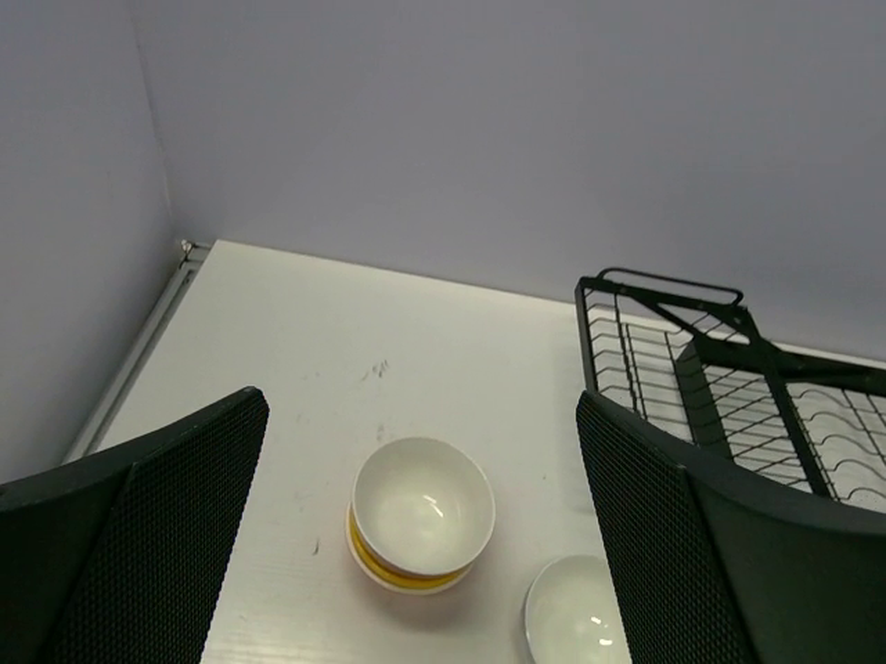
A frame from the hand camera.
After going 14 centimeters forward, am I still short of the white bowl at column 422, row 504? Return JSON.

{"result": false}

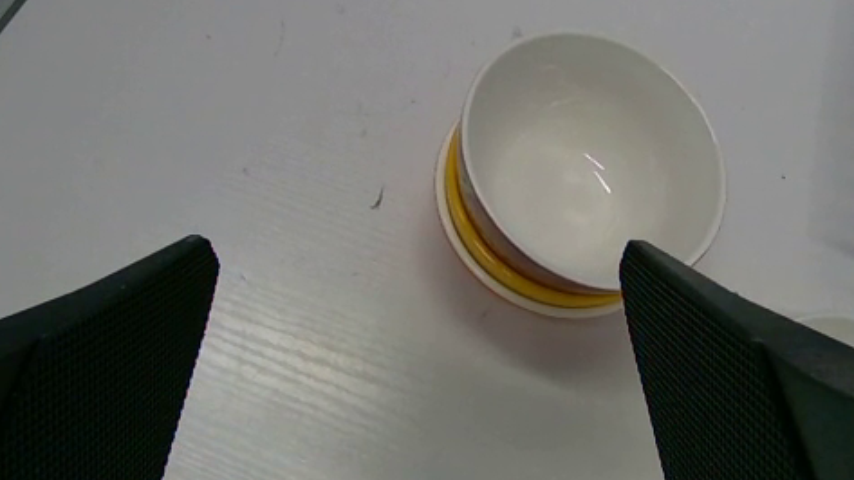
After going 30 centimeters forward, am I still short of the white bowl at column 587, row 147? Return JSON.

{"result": false}

